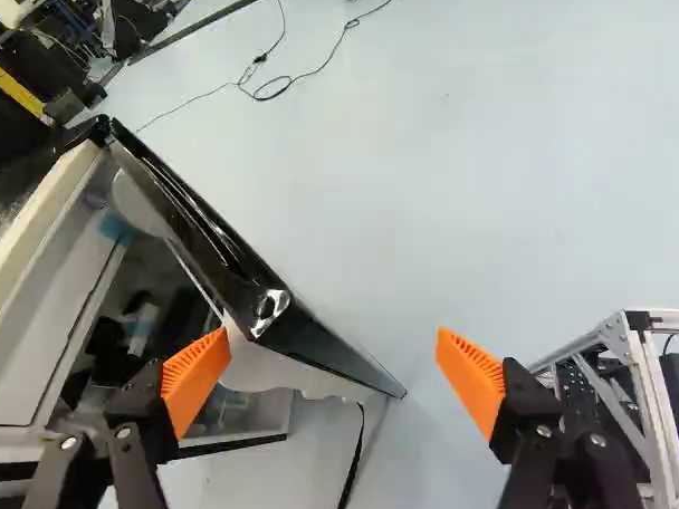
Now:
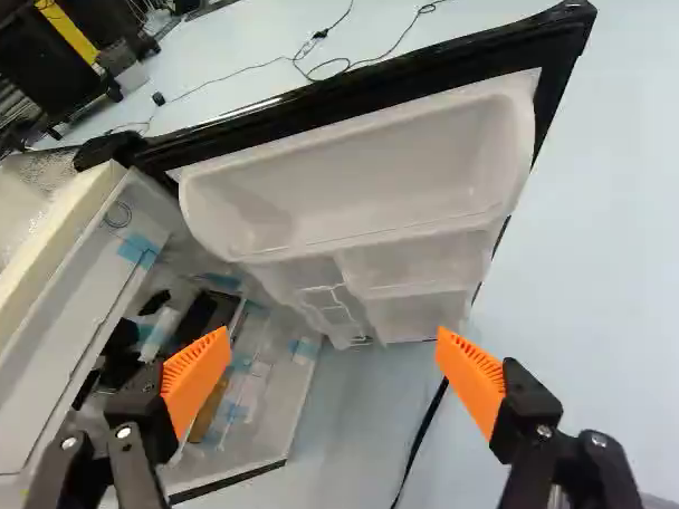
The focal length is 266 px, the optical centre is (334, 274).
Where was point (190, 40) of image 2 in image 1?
[134, 81]
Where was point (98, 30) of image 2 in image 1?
[44, 84]
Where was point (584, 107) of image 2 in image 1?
[496, 83]
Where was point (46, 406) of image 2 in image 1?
[49, 364]
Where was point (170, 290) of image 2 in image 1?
[149, 290]
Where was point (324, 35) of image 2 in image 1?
[264, 59]
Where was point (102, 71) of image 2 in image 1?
[50, 121]
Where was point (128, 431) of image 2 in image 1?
on the gripper
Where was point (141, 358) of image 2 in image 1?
[130, 352]
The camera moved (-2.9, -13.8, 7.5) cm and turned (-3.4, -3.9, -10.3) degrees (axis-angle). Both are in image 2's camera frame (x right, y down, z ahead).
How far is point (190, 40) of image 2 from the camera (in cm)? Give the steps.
Match in image 1: (134, 81)
Lens distortion: small
Without the rotation = (134, 81) rotated by (3.4, 3.9, 10.3) degrees = (191, 33)
Shift in y = 33 - 40 = -7 px, too small to triangulate
Depth by eye ~ 310.4 cm
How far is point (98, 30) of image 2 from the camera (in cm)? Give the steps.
Match in image 1: (44, 84)
Lens distortion: too large to triangulate
Depth by eye ~ 291.6 cm
